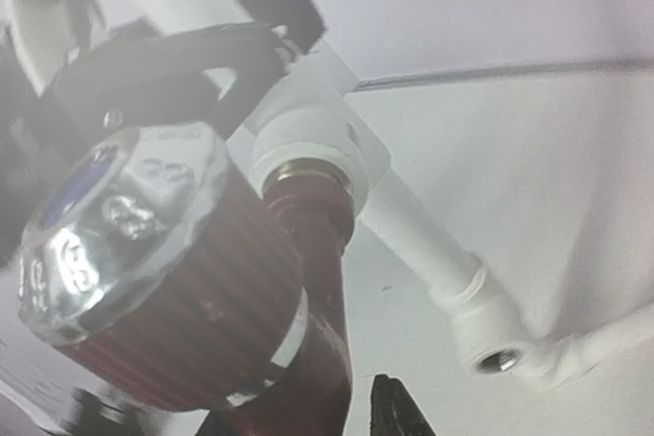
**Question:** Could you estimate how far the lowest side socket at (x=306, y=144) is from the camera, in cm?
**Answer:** 13.6 centimeters.

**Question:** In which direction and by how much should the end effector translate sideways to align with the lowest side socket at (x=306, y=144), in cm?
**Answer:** 0.3 centimeters left.

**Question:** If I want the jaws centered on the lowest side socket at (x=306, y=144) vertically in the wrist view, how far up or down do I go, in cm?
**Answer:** 3.6 centimeters up.

